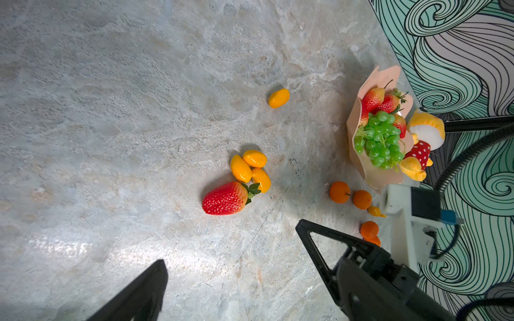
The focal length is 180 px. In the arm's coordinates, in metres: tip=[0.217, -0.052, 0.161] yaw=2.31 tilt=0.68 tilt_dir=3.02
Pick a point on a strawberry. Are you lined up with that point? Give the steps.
Strawberry: at (227, 198)
Spot straight below the gripper: (185, 203)
Offset right in the picture ≈ 0.045 m
Offset up in the picture ≈ 0.005 m
Picture right, in the arm's axes = (cos(yaw), sin(yaw)) = (cos(2.31), sin(2.31)) = (-0.674, 0.739)
Picture up, in the arm's axes = (-sin(yaw), cos(yaw)) = (-0.739, -0.674)
Move = offset right × picture right + offset up × picture up = 0.045 × (-0.674, 0.739) + 0.005 × (-0.739, -0.674) = (-0.034, 0.030) m
Goal = tip + move = (0.217, -0.052) + (-0.034, 0.030) = (0.183, -0.022) m
Distance to move = √((-0.034)² + 0.030²) = 0.045 m
Lined up (within 0.02 m)? 0.045 ≥ 0.02, so no
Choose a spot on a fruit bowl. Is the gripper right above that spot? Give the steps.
Fruit bowl: at (377, 177)
Spot straight below the gripper: (185, 203)
Offset right in the picture ≈ 0.414 m
Offset up in the picture ≈ 0.009 m
Picture right, in the arm's axes = (cos(yaw), sin(yaw)) = (cos(2.31), sin(2.31)) = (-0.674, 0.739)
Picture up, in the arm's axes = (-sin(yaw), cos(yaw)) = (-0.739, -0.674)
Move = offset right × picture right + offset up × picture up = 0.414 × (-0.674, 0.739) + 0.009 × (-0.739, -0.674) = (-0.286, 0.300) m
Goal = tip + move = (0.217, -0.052) + (-0.286, 0.300) = (-0.069, 0.248) m
Distance to move = √((-0.286)² + 0.300²) = 0.414 m
Lined up (within 0.02 m)? 0.414 ≥ 0.02, so no
